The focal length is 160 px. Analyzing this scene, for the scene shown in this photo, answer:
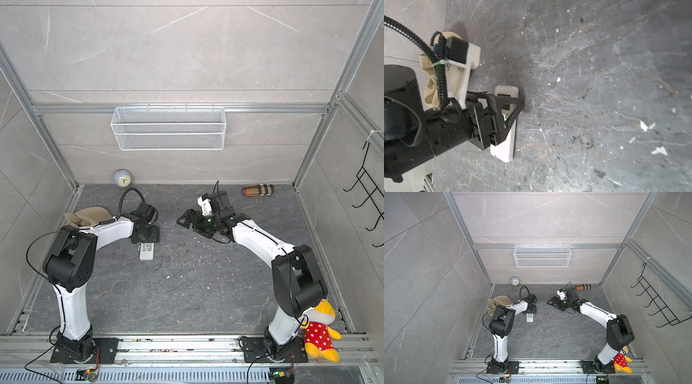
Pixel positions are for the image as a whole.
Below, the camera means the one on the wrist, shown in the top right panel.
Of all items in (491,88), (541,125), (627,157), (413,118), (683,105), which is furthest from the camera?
(491,88)

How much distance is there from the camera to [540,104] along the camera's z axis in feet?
0.894

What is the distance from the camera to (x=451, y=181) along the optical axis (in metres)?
0.445

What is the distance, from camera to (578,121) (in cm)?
23.3

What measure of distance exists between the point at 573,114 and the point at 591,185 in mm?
86

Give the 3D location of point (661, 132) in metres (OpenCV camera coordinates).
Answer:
(0.117, 0.034, 0.186)

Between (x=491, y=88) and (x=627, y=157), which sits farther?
(x=491, y=88)

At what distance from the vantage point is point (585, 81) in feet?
0.762

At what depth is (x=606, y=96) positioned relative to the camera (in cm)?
21.6

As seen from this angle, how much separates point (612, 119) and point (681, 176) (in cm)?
7.1

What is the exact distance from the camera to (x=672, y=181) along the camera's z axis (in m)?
0.178

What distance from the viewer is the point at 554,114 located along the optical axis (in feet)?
0.835

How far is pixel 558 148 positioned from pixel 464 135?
0.137 metres

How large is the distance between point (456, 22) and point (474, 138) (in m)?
0.410

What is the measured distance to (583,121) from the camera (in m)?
0.229

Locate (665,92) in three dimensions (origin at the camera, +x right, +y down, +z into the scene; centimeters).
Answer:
(11.9, -0.3, 18.7)

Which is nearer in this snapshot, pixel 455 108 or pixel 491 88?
pixel 455 108
